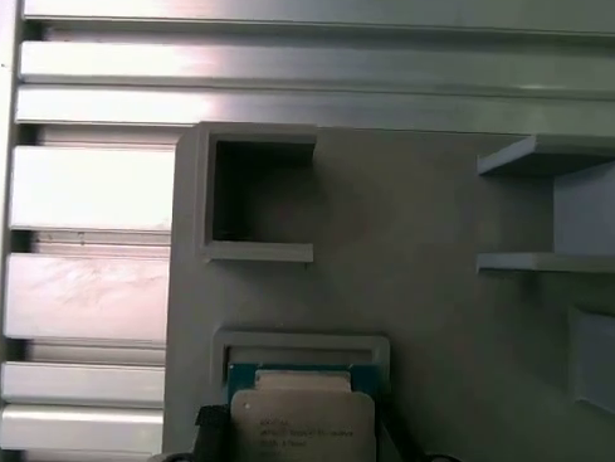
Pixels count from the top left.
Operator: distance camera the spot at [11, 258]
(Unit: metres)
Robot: roughly 0.176 metres
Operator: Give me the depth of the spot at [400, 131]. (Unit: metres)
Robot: roughly 0.182 metres
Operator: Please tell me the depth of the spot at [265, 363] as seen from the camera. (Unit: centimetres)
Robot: roughly 15.8 centimetres
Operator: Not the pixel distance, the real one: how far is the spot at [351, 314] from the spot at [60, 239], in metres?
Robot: roughly 0.110 metres
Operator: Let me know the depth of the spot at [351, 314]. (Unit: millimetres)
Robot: roughly 176 millimetres
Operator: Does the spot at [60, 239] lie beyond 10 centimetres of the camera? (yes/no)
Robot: yes
